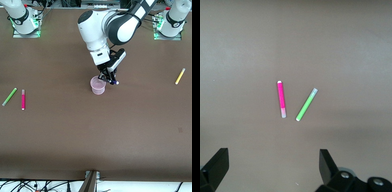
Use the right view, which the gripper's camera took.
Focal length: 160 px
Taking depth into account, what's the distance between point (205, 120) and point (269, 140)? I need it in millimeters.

252

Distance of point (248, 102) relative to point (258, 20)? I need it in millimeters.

290

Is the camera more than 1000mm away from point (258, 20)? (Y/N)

N

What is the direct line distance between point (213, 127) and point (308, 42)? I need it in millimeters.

467

